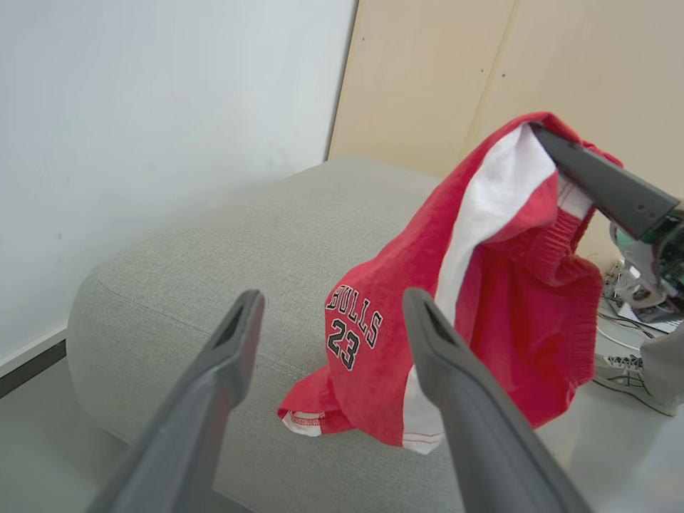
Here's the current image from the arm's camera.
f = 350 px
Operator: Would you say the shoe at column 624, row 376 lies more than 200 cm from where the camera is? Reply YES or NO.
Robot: NO.
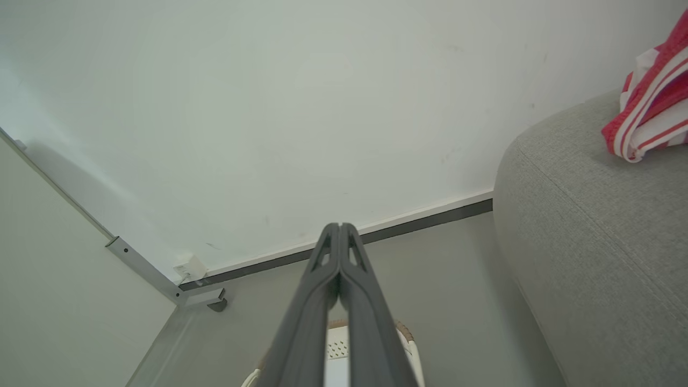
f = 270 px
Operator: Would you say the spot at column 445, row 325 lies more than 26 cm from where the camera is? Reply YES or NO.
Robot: YES.
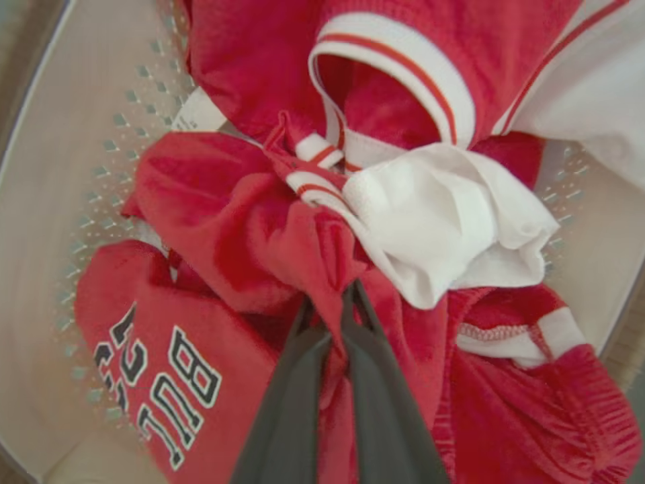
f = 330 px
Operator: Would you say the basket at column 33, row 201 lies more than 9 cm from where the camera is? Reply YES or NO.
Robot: YES.
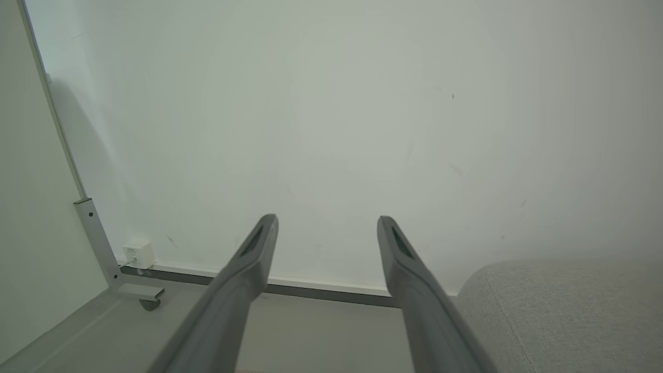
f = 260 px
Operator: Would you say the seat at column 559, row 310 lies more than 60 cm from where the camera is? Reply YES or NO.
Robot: NO.
